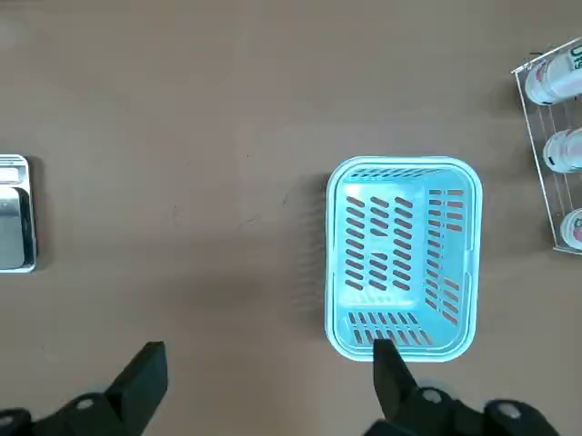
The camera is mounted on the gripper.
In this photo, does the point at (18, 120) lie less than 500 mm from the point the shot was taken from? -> no
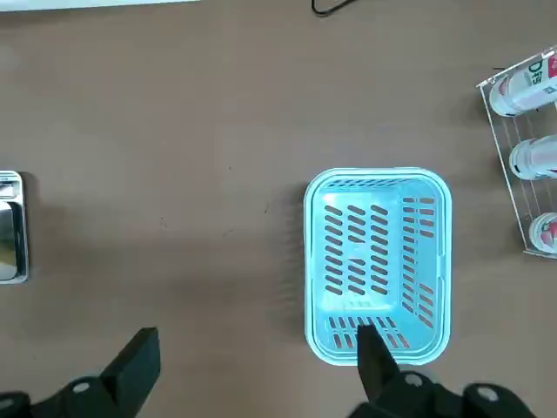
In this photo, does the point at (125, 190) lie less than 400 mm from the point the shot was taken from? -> no
